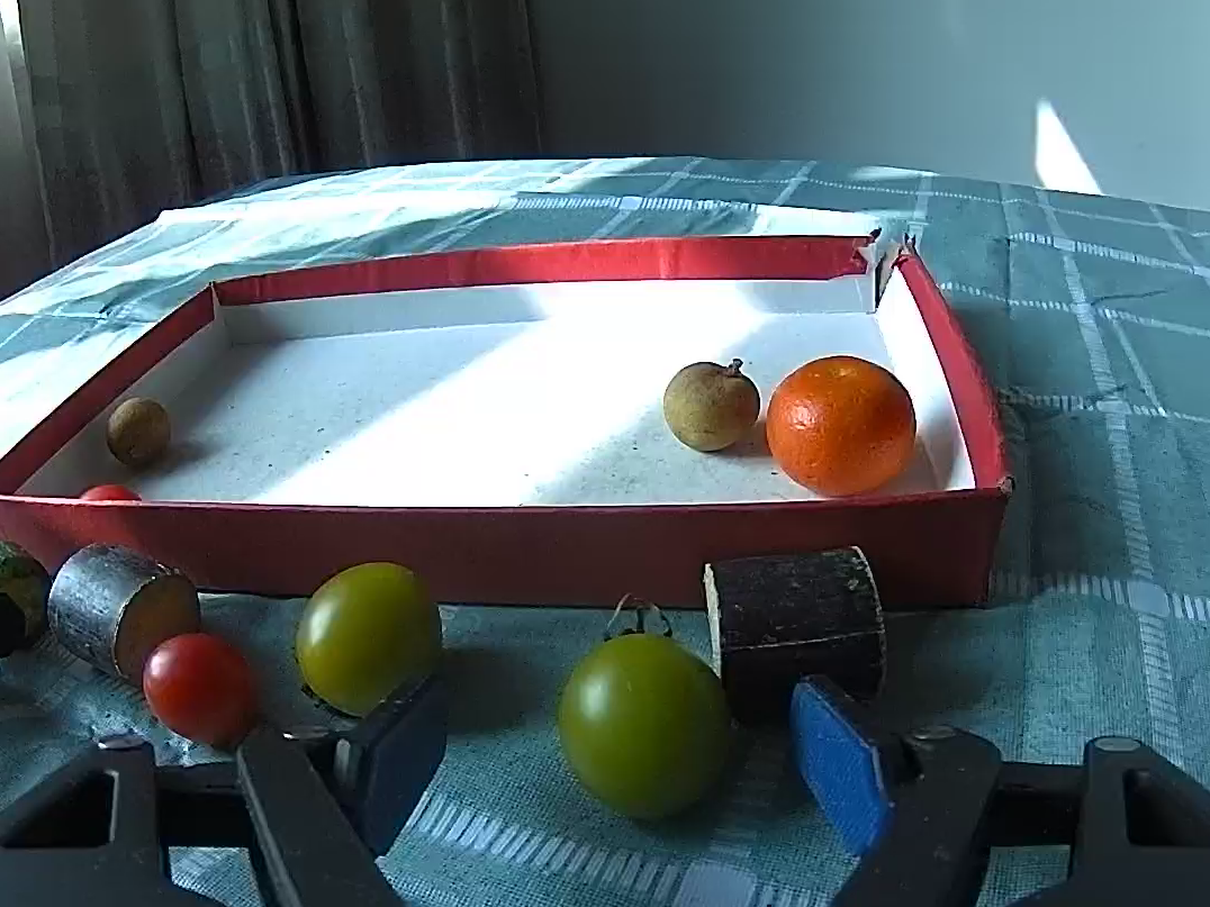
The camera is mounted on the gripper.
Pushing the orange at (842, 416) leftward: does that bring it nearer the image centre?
yes
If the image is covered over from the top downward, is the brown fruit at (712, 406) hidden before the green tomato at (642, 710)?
yes
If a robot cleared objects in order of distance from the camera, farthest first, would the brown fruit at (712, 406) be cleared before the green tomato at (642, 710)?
yes
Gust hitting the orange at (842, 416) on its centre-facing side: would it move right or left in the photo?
right
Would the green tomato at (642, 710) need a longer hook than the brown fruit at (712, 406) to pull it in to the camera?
no
